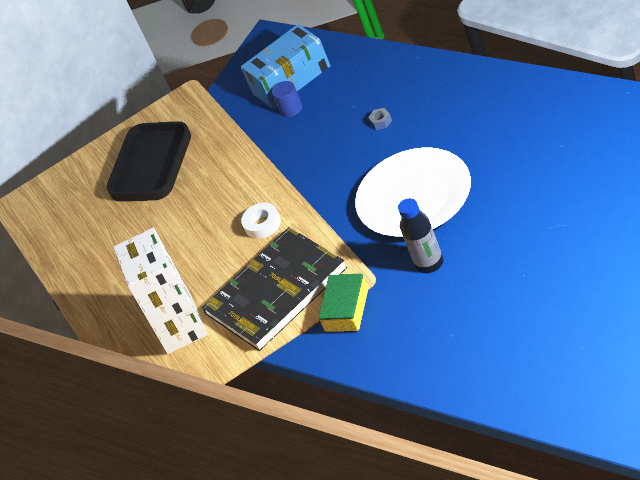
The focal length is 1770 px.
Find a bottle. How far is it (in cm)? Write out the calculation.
Location: (419, 237)
Edge pixels: (405, 241), (432, 230)
Apparent span = √((432 − 405)² + (241 − 230)²) = 29 px
Physical span ≈ 4.5 cm
Depth = focal length × physical span / apparent span = 1770 × 4.5 / 29 = 274.7 cm
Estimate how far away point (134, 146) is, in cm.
310.8
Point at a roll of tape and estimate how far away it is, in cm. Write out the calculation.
Location: (257, 214)
Edge pixels: (244, 227), (277, 213)
Apparent span = √((277 − 244)² + (227 − 213)²) = 36 px
Physical span ≈ 5.9 cm
Depth = focal length × physical span / apparent span = 1770 × 5.9 / 36 = 290.1 cm
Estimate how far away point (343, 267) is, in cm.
276.5
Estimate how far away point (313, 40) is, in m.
3.055
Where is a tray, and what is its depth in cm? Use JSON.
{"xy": [149, 161], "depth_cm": 307.0}
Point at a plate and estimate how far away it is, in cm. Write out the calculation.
Location: (414, 179)
Edge pixels: (355, 204), (470, 178)
Apparent span = √((470 − 355)² + (204 − 178)²) = 118 px
Physical span ≈ 18.9 cm
Depth = focal length × physical span / apparent span = 1770 × 18.9 / 118 = 283.5 cm
